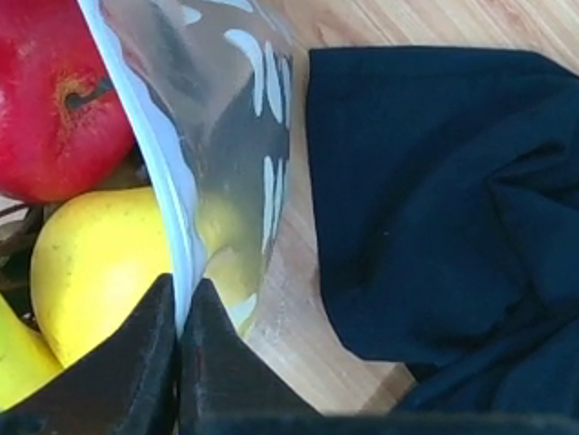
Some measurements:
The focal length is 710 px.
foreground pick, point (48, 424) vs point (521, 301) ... point (48, 424)
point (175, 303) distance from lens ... 124 mm
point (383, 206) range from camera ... 381 mm
